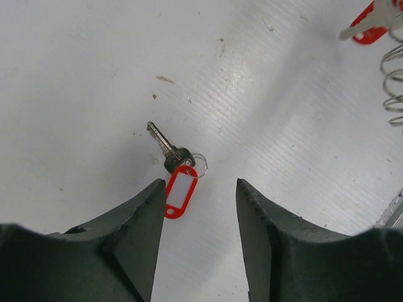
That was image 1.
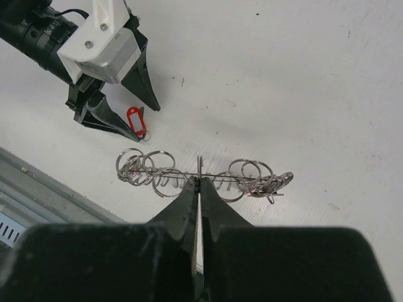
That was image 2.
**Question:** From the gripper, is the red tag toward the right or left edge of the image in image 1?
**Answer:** right

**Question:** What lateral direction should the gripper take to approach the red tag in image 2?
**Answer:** left

